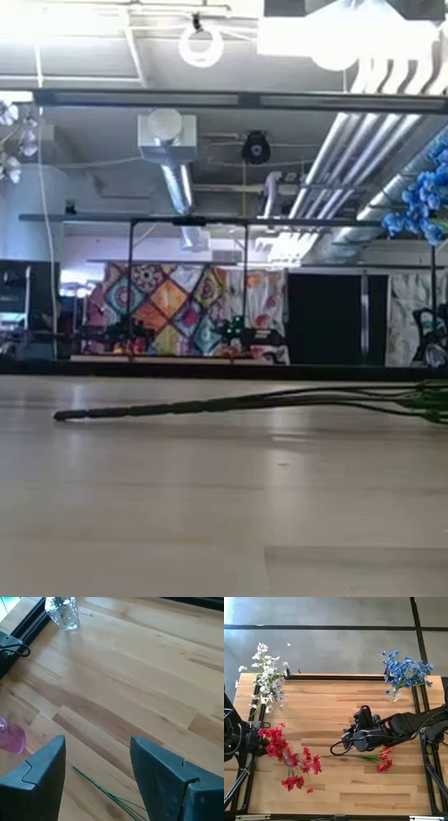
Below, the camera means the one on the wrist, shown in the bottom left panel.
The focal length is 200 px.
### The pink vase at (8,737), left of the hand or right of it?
left

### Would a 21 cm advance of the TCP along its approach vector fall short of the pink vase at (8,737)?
Yes.

